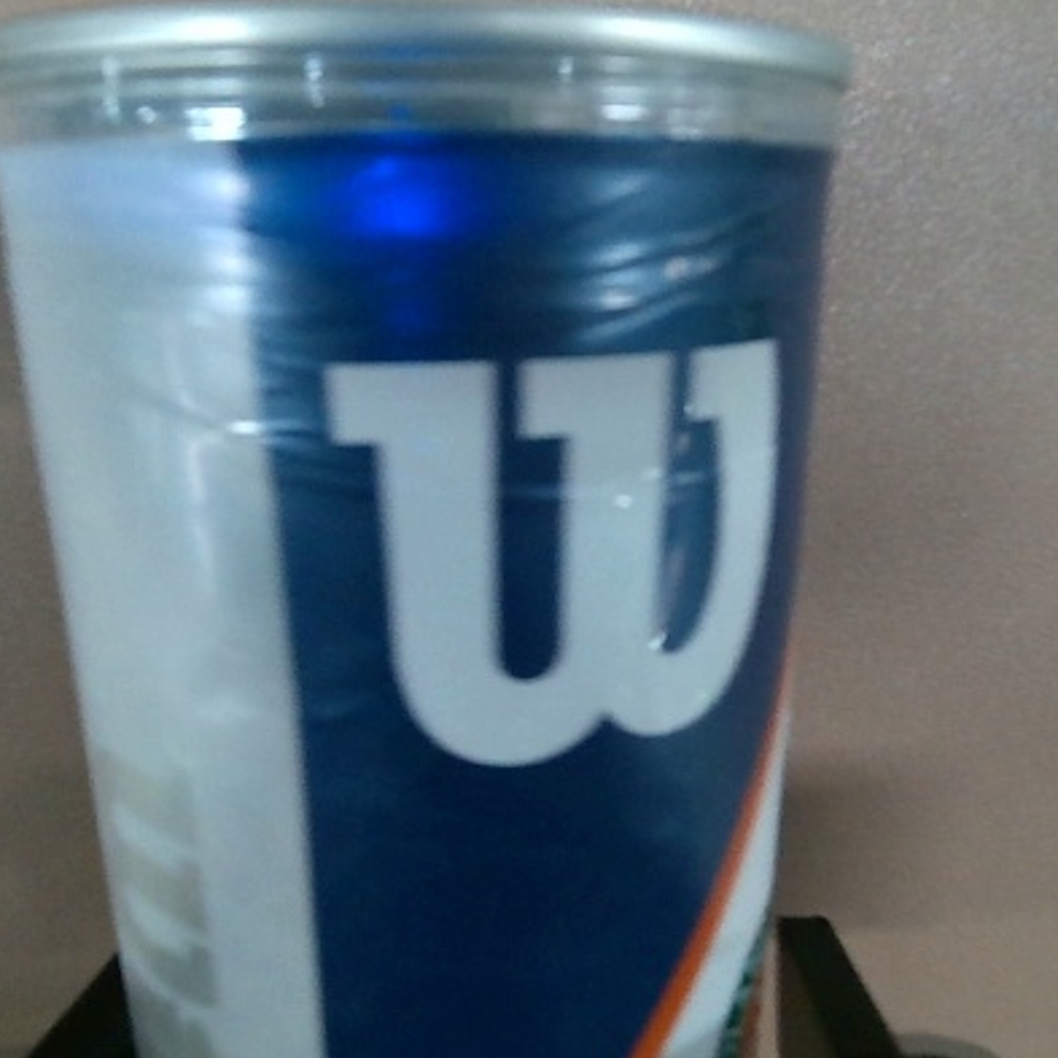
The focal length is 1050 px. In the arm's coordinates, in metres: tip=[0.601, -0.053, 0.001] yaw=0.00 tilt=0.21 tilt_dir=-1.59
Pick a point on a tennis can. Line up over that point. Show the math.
Tennis can: at (496, 588)
Where the gripper would land: (487, 943)
Gap right in the image: about 0.006 m
Gap up in the image: about 0.079 m
Image right, in the arm's axes = (cos(yaw), sin(yaw)) = (cos(0.00), sin(0.00)) = (1.000, 0.000)
Image up, in the arm's axes = (-sin(yaw), cos(yaw)) = (0.000, 1.000)
Move = gap right * image right + gap up * image up = 0.006 * (1.000, 0.000) + 0.079 * (0.000, 1.000) = (0.006, 0.079) m
Goal = tip + move = (0.601, -0.053) + (0.006, 0.079) = (0.607, 0.026) m
Distance to move = sqrt(0.006^2 + 0.079^2) = 0.079 m
Lined up to begin with (within 0.02 m)? 0.079 >= 0.02, so no
